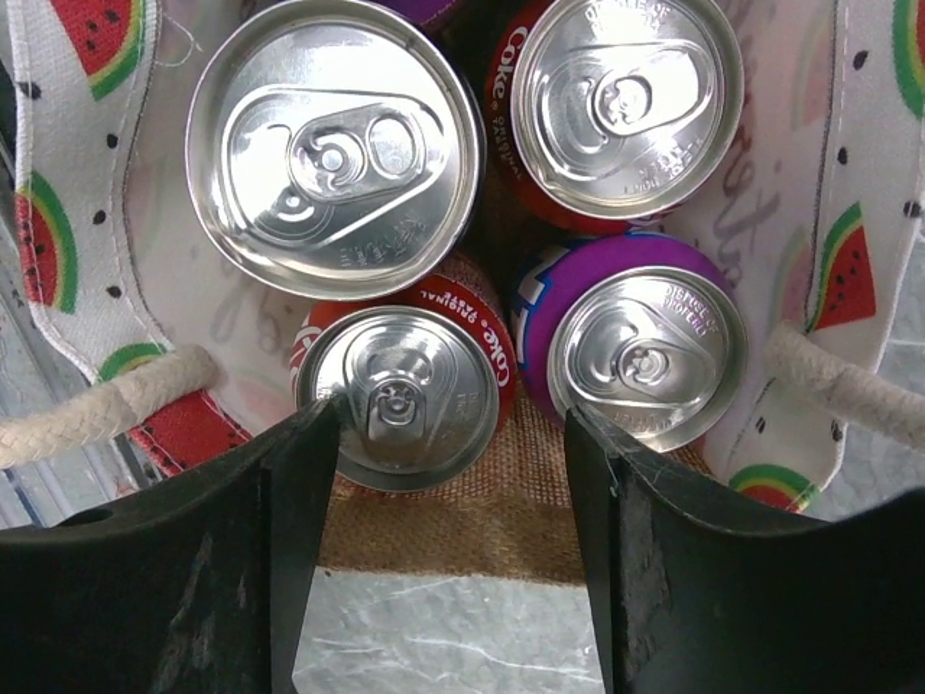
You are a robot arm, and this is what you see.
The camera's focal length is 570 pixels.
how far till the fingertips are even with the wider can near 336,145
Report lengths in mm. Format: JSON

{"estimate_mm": 11}

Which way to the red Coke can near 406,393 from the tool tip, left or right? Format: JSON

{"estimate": "left"}

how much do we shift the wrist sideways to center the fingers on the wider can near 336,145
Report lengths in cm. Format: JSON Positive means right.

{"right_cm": -2.2}

